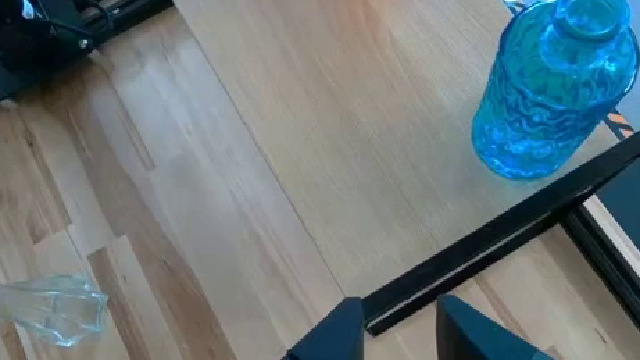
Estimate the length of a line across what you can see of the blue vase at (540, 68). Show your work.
Actual span ≈ 6.2 cm
Edges: (502, 34), (599, 121)
Apparent span = √((599 - 502)² + (121 - 34)²) = 130 px
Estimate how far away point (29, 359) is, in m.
0.42
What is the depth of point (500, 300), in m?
0.41
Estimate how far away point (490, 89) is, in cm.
24.0
